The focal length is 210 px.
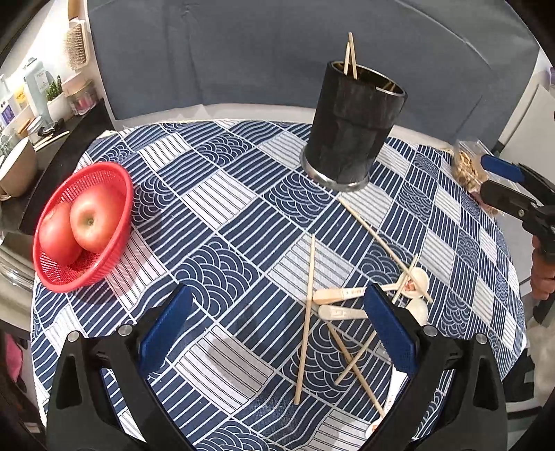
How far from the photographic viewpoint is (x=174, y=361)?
16.2cm

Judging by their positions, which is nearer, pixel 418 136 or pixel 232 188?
pixel 232 188

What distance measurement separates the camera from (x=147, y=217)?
240mm

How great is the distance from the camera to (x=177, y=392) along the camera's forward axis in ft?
0.474

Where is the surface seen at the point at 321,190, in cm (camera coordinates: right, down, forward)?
(6.2, -5.0, 29.5)

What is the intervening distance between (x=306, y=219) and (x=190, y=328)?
0.609ft

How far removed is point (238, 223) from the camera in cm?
25.2

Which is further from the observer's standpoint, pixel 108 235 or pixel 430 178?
pixel 430 178

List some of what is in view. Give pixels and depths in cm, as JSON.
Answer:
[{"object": "red basket", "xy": [114, 180], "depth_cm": 20.4}, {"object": "black cylindrical holder", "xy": [353, 128], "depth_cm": 21.7}]

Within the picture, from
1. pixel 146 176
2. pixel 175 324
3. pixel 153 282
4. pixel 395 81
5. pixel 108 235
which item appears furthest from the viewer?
pixel 395 81

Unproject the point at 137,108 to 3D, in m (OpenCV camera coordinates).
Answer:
(-0.318, -0.268, 0.353)

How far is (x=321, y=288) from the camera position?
22.1cm

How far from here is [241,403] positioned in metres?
0.149

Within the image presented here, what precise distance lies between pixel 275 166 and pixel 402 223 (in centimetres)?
21.1

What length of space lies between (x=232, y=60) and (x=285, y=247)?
13.77 inches

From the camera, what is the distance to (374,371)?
0.174 m

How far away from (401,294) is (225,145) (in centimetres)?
33.7

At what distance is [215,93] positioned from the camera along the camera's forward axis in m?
0.364
